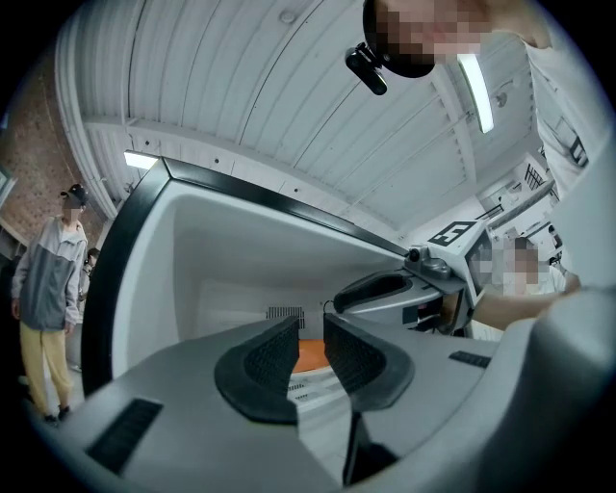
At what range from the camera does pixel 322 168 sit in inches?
71.37

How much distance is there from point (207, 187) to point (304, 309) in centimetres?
28.8

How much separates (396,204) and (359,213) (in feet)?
2.649

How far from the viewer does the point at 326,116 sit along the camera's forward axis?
1.206 metres

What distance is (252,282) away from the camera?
22.6 centimetres

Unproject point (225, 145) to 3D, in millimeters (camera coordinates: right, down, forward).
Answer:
(-908, -1082, 1264)

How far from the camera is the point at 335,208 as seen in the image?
8.117 feet

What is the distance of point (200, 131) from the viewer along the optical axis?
112.3cm

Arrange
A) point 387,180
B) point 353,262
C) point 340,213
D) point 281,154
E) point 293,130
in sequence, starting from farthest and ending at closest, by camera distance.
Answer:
point 340,213, point 387,180, point 281,154, point 293,130, point 353,262

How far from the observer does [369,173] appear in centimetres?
190.0

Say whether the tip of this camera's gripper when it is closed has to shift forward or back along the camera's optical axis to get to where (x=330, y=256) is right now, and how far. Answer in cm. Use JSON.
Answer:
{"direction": "forward", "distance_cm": 6.6}

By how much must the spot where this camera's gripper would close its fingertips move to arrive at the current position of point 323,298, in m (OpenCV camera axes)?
(0.026, 0.075, 0.228)

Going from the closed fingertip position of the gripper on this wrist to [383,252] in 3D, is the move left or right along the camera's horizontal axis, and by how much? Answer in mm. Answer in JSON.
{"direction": "right", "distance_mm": 95}

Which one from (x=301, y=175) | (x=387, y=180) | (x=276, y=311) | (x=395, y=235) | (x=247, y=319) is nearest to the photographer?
(x=247, y=319)

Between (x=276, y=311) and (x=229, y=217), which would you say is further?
(x=276, y=311)

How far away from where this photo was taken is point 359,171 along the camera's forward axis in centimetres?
187.1

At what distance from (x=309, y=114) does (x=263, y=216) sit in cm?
170.1

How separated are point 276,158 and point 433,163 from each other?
7.521 ft

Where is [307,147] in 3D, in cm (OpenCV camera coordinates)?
(-2.7, -116.0, 153.1)

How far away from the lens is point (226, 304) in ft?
0.705

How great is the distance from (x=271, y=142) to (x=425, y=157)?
6.907 ft

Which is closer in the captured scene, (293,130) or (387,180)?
(293,130)

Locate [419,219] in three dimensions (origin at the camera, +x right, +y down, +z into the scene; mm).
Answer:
(2563, -630, 2925)

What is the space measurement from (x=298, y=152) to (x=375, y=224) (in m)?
2.155

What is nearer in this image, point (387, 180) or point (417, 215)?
point (387, 180)

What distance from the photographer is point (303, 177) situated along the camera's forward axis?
70.66 inches

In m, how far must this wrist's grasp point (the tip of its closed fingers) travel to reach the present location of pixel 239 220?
0.096
